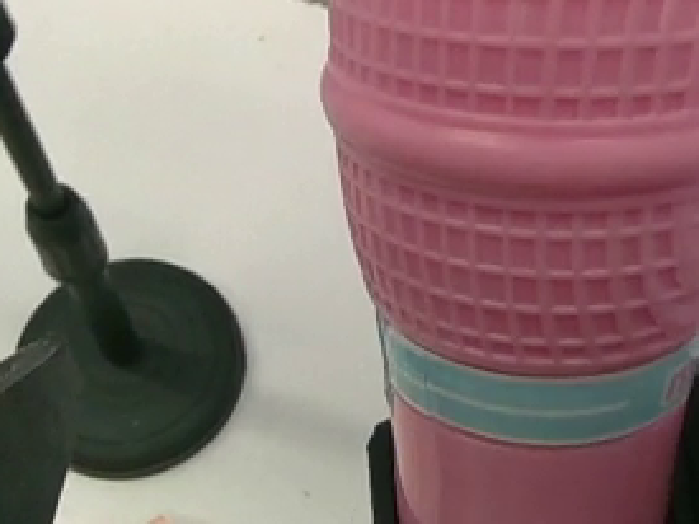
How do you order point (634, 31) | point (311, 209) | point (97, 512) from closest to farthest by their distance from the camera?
point (634, 31)
point (97, 512)
point (311, 209)

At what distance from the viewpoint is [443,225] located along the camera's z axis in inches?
3.46

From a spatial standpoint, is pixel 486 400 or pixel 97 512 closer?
pixel 486 400

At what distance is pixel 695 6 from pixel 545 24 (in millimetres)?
12

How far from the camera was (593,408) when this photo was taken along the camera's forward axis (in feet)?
0.320

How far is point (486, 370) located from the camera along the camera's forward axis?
9.6 cm

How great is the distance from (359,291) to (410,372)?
0.410 metres

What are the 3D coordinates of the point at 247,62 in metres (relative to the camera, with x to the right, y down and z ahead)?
(-0.059, -0.117, 0.586)

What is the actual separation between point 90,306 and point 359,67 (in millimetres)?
353

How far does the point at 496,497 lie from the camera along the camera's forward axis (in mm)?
105

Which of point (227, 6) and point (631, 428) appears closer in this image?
point (631, 428)

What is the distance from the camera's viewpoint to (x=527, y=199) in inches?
3.29

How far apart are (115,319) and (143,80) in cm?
19.2

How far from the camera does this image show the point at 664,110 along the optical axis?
0.080m

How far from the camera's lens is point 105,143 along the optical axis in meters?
0.559

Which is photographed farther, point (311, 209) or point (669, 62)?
point (311, 209)

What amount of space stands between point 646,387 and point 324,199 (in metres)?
0.447

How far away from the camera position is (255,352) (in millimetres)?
497

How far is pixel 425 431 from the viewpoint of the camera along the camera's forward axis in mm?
105

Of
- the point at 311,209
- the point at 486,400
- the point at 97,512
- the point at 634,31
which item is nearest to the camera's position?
the point at 634,31

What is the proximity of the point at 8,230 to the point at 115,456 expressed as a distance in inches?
5.81

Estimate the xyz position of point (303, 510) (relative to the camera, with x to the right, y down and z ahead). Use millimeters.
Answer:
(-20, 112, 460)

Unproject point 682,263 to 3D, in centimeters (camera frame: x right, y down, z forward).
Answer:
(3.0, 0.0, 8.8)
